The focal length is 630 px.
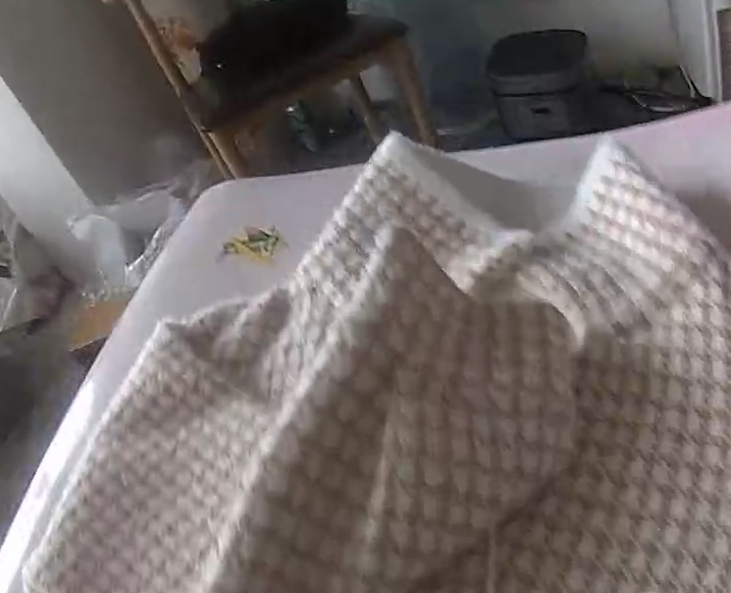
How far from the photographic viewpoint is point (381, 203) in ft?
1.31

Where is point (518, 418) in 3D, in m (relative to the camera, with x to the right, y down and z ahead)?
(0.063, 0.049, 0.250)

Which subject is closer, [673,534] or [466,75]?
[673,534]

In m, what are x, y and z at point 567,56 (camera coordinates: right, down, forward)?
(0.433, -0.546, 1.270)

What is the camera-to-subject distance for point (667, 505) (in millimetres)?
212

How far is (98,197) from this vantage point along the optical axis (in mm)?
1482

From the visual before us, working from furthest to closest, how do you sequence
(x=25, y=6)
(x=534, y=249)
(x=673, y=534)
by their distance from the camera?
1. (x=25, y=6)
2. (x=534, y=249)
3. (x=673, y=534)

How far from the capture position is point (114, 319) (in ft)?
3.65

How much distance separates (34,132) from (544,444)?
1.48 metres

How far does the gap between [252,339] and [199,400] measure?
5.2cm

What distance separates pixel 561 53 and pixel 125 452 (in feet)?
4.20

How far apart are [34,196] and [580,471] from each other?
5.317ft

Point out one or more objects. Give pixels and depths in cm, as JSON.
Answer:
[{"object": "coat", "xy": [670, 476], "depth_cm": 22.1}]

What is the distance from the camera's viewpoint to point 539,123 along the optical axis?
1.34 m

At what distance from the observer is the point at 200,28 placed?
1455 mm

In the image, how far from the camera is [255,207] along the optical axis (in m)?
0.56

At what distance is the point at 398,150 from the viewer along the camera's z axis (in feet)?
1.33

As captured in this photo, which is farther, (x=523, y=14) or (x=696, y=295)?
(x=523, y=14)
